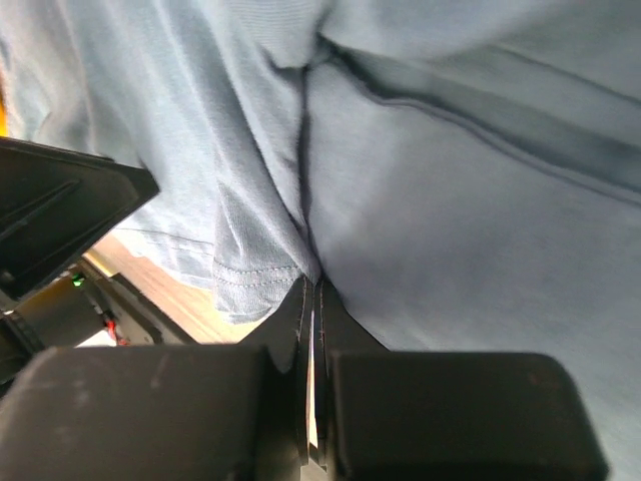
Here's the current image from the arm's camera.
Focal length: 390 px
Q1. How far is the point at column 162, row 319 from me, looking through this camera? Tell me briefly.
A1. Depth: 12.2 in.

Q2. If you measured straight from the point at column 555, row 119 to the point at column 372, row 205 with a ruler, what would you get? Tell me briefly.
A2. Just about 2.1 in.

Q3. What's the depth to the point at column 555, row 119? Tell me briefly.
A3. 3.0 in from the camera.

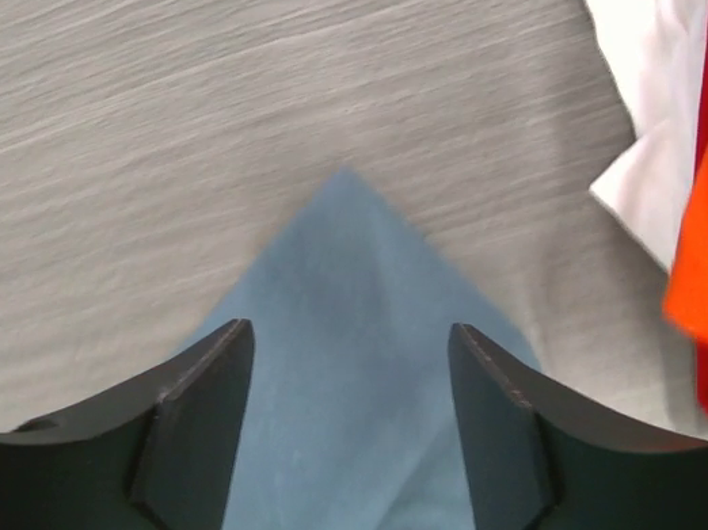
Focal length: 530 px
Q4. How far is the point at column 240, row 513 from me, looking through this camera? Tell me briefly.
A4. Depth: 9.8 in.

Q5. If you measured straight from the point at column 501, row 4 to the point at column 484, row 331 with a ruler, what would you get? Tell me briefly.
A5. Just about 5.8 in.

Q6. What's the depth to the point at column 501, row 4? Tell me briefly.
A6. 9.5 in from the camera.

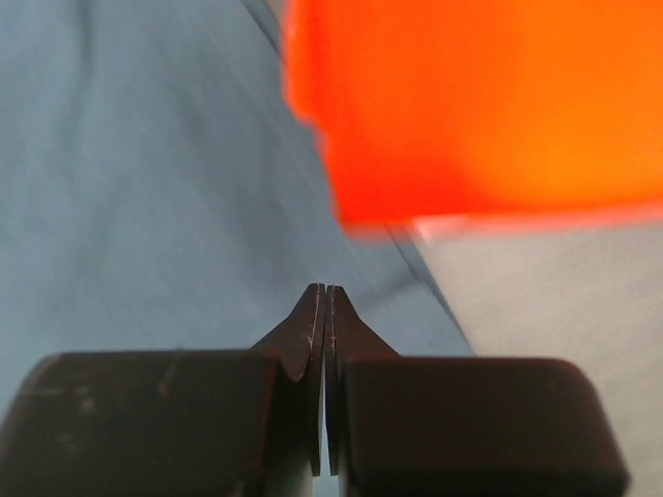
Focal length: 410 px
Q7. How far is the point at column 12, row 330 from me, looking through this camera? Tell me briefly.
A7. Depth: 9.3 in.

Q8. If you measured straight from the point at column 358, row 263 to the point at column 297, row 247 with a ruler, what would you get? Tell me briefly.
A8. Just about 1.3 in.

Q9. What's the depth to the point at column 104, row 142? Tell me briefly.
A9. 8.4 in from the camera.

